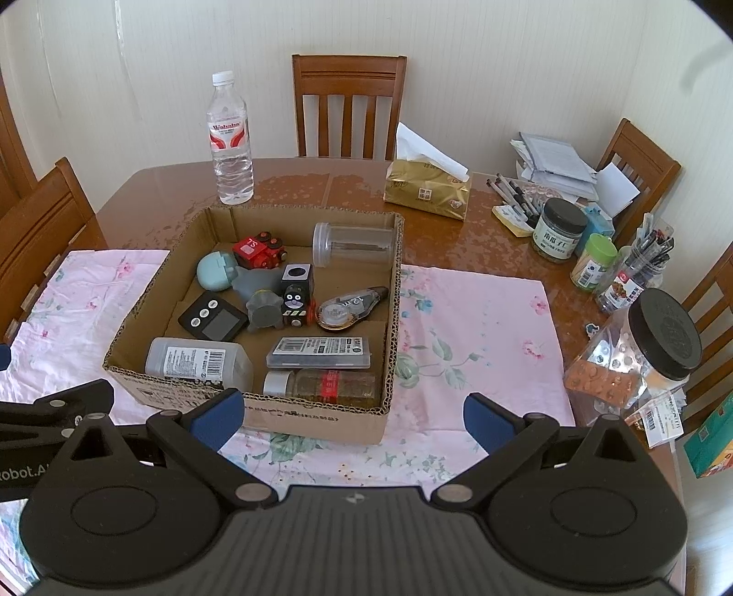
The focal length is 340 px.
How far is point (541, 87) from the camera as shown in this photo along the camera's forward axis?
0.927m

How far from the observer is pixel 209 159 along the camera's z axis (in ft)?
4.093

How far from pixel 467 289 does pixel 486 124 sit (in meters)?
1.038

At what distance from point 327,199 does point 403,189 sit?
0.124 meters

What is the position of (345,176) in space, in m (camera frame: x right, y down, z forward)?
(-0.018, -0.248, 0.580)

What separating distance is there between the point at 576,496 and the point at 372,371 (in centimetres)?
26.3

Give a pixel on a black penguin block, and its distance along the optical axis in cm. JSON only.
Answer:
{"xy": [295, 304], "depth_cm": 32.0}

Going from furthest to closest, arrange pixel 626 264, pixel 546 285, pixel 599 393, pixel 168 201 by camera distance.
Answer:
pixel 168 201 → pixel 546 285 → pixel 626 264 → pixel 599 393

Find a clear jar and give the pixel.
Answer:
[355, 244]

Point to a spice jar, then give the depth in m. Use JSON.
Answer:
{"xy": [325, 384], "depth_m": 0.264}

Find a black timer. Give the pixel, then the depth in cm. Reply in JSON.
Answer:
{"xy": [212, 318], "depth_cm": 33.5}

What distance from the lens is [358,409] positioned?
0.230 m

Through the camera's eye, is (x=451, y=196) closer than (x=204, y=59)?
Yes

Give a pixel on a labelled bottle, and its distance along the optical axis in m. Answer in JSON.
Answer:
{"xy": [197, 361], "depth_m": 0.251}

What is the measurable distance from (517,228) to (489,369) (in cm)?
26.7

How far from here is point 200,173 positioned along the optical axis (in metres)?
0.596

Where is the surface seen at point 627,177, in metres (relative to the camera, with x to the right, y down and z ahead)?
(1.028, -0.517, 0.901)

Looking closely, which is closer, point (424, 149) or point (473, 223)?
point (424, 149)

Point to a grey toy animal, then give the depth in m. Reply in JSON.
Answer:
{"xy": [260, 298], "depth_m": 0.311}

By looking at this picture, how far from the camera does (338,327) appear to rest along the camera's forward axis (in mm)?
332

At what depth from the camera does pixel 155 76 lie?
3.048ft

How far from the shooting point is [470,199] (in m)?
0.549

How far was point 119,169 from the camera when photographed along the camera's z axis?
125.5 cm
